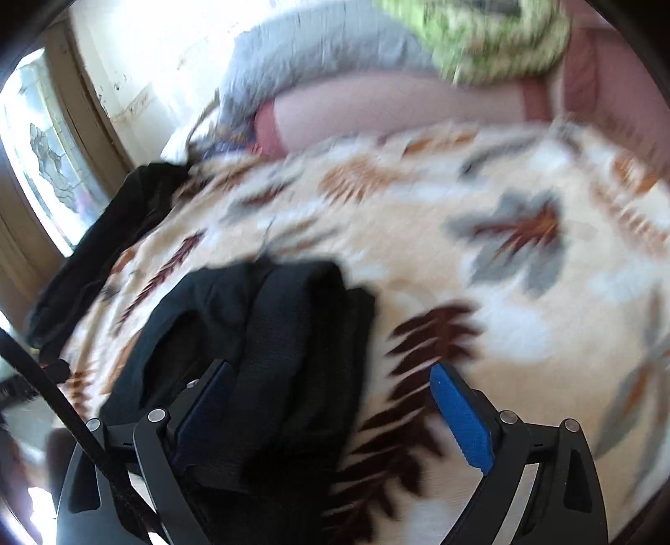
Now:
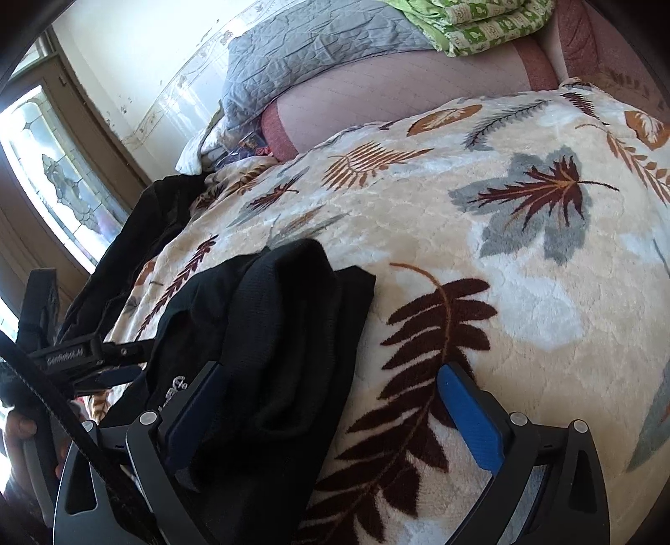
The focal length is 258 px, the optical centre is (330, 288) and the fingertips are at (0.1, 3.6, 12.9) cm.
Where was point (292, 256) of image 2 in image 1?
[318, 276]
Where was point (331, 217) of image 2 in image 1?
[330, 228]
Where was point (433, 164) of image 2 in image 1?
[429, 188]
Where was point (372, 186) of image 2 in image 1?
[370, 203]
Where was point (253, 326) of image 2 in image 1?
[280, 335]
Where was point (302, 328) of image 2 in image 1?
[324, 339]
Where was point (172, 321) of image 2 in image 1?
[178, 320]
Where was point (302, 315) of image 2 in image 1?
[324, 326]
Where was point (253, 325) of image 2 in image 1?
[281, 334]
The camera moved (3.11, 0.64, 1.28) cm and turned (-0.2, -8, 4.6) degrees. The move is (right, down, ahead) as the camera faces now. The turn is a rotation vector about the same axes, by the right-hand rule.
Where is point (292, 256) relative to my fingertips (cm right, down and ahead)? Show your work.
Match in image 1: (318, 276)
Lens distortion: small
Corrected for the turn = (318, 276) rotated by (0.2, 8, -4.6) degrees = (353, 275)
Parallax in x = 353 - 292 = 61 px
Pixels from centre = 353 - 330 = 23 px
Depth = (focal length * move right - pixels from centre * move ahead) / parallax = (258 * 3.11 - 23 * 1.28) / 61 = (802.38 - 29.44) / 61 = 772.94 / 61 = 12.7 cm
Right of the camera = (x - centre x) * depth / focal length = (292 - 330) * 12.7 / 258 = -1.9 cm
Down from the camera = (y - centre y) * depth / focal length = (256 - 288) * 12.7 / 258 = -1.6 cm
From the fingertips = (right, down, depth) - fingertips = (-1.9, -1.6, 12.7) - (0.1, 3.6, 12.9) = (-2.0, -5.2, -0.2) cm
If I closed now, would that point be between the fingertips? no
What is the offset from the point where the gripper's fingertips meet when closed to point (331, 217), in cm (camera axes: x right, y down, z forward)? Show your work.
Match in image 1: (330, 228)
Lens distortion: small
Corrected for the turn = (330, 228) rotated by (0.2, 8, -4.6) degrees = (361, 225)
Parallax in x = 361 - 331 = 30 px
Pixels from centre = 361 - 330 = 31 px
Depth = (focal length * move right - pixels from centre * move ahead) / parallax = (258 * 3.11 - 31 * 1.28) / 30 = (802.38 - 39.68) / 30 = 762.7 / 30 = 25.4 cm
Right of the camera: about 0.0 cm
Down from the camera: about -7.2 cm
From the fingertips = (right, down, depth) - fingertips = (0.0, -7.2, 25.4) - (0.1, 3.6, 12.9) = (-0.1, -10.8, 12.5) cm
If I closed now, would that point be between the fingertips? no
